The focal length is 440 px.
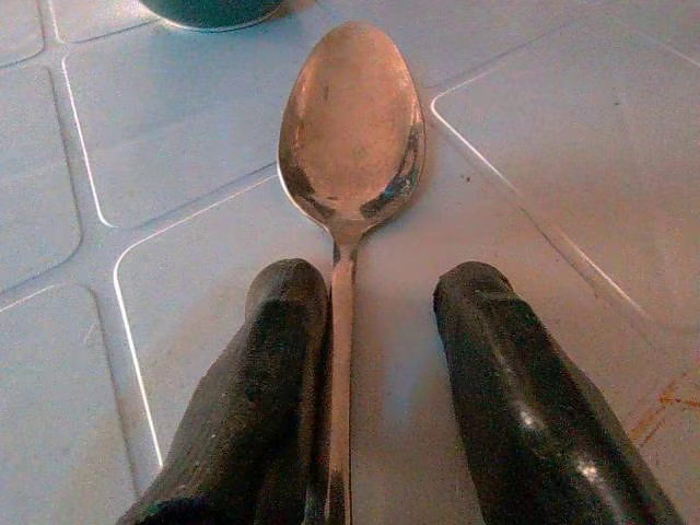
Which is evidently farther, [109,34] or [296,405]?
[109,34]

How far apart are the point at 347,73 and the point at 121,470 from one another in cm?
11.6

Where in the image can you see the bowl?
[214,10]

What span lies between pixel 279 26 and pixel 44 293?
13.3 centimetres

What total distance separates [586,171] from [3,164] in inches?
6.87

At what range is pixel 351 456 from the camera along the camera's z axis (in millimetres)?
85

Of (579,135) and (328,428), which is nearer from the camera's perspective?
(328,428)

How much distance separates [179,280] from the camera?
10.8 centimetres

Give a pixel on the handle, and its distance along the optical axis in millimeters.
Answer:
(341, 328), 100 millimeters

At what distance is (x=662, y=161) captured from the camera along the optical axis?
0.131 m

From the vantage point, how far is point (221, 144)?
136 mm

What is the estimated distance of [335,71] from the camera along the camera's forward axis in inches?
5.26

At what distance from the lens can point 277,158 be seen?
13.1 cm

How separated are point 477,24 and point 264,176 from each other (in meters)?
0.118

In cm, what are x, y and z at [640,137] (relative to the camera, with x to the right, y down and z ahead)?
(9.1, -3.8, 13.8)

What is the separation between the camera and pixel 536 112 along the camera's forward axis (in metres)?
0.146

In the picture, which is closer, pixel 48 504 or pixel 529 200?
pixel 48 504

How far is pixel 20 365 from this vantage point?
0.096 m

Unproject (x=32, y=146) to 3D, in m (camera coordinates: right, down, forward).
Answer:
(-0.100, -0.035, 0.139)
